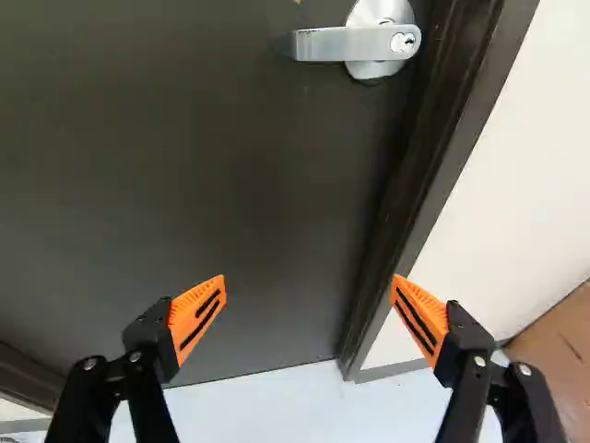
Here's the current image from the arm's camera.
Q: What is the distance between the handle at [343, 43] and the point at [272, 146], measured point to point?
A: 15.0 cm
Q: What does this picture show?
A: A gripper with two orange-tipped fingers is in front of a closed dark door with a silver lever handle, beside a white wall.
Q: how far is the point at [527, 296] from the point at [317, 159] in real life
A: 81.5 cm
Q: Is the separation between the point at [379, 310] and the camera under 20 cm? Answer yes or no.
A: No
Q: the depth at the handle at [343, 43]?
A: 19.9 cm
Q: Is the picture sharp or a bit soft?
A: A bit soft, with slight blur.
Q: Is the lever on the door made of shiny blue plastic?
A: No, it's silver metal.
